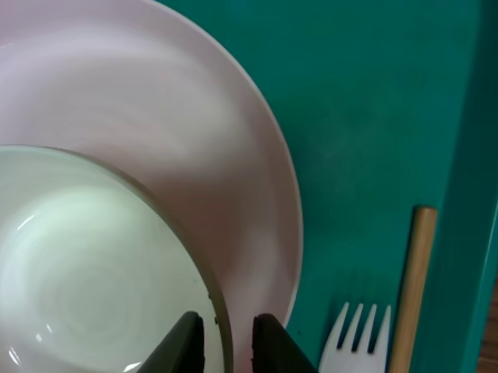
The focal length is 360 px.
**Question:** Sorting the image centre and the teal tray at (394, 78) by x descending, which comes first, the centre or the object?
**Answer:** the object

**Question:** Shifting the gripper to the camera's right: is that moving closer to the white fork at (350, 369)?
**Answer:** yes

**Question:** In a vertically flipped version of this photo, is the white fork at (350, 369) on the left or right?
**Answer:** right

